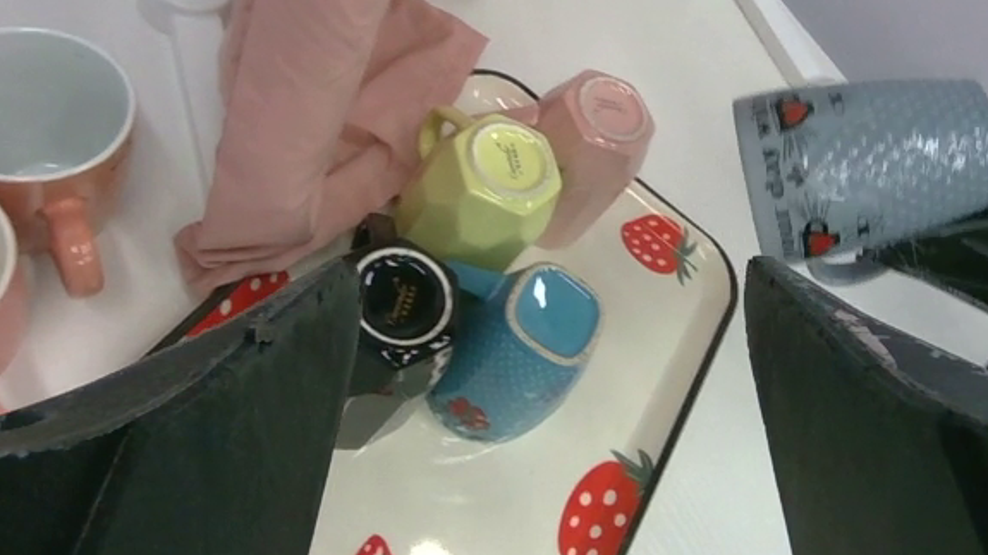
Question: Looking at this photo, which direction (right or left) should the gripper shift to avoid the mug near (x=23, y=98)?
Answer: Right

Question: Which horizontal side of the robot's hand does the handle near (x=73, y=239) occupy in the photo?
Answer: Left

Question: Which is it in the photo: is the yellow-green cup to the left or to the right of the handle?
Answer: Right

Question: Against the mug, is the handle down or up in the picture?
Answer: Down

